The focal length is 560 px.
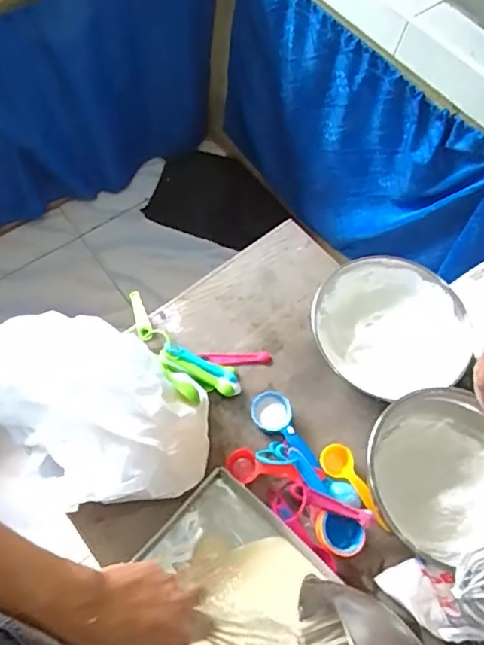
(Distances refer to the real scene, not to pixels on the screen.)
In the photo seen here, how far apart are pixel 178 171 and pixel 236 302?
3.337ft

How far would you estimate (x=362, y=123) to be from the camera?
134.8 centimetres

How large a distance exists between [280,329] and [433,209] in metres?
0.534

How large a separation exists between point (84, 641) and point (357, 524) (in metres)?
0.460

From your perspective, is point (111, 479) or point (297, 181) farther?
point (297, 181)

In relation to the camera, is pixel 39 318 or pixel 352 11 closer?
pixel 39 318

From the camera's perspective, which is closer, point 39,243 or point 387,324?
point 387,324

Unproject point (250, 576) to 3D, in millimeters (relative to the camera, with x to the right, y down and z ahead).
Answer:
(10, 350, 818)

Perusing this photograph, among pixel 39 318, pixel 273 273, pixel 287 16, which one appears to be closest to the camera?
pixel 39 318

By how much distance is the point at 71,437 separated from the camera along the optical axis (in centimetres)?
75.4

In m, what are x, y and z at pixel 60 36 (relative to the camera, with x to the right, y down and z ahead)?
(-0.435, -0.686, 1.269)

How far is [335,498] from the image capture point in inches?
33.53

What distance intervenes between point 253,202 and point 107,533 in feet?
3.977

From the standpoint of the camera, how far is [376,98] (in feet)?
4.119

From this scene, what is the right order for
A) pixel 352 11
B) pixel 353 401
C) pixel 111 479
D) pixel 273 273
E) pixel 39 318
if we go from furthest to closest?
pixel 352 11 → pixel 273 273 → pixel 353 401 → pixel 39 318 → pixel 111 479

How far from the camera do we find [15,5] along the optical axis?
109.7 centimetres

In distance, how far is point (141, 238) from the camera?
1740 millimetres

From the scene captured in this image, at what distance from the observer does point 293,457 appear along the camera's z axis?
87.5 cm

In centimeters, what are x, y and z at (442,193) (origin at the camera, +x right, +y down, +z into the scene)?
(43.5, -28.3, 123.1)

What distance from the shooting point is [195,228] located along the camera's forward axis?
1.792 meters

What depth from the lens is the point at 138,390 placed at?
75.6cm

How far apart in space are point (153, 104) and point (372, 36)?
2.532 feet

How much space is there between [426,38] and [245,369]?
2.398 ft
